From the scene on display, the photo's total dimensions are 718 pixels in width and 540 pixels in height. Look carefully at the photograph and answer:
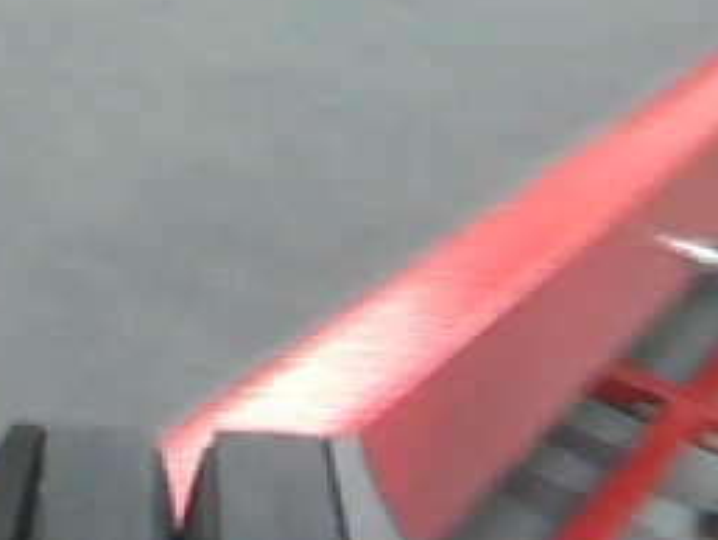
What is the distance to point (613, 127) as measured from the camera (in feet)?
1.870

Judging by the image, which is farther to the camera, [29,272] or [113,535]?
[29,272]

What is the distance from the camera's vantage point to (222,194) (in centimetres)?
46.5

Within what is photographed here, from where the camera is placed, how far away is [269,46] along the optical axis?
0.598 metres

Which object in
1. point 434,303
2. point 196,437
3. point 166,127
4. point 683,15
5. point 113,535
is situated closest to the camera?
point 113,535

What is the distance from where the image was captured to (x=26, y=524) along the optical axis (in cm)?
10.5

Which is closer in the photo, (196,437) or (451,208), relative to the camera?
(196,437)

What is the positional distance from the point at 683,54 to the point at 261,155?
0.261m

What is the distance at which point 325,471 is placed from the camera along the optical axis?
11.7 cm

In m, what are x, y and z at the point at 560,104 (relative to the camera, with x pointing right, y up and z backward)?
(0.082, 0.069, -0.589)

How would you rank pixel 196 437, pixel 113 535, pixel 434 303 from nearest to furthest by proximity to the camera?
pixel 113 535 < pixel 196 437 < pixel 434 303

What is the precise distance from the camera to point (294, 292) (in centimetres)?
41.6

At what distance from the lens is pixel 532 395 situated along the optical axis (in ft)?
1.516

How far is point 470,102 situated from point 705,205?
0.378 feet

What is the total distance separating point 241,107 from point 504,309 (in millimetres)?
164

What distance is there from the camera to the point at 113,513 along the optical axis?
0.351 feet

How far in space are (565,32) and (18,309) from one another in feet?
1.226

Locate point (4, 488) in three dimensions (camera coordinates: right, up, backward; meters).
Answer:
(-0.028, -0.018, -0.109)

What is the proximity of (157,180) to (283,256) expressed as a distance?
0.196ft

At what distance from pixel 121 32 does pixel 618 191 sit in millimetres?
218

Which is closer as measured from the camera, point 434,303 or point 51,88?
point 434,303

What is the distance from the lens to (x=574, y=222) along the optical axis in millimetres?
476

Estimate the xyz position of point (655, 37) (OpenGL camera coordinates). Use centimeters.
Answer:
(14.0, 11.2, -68.8)
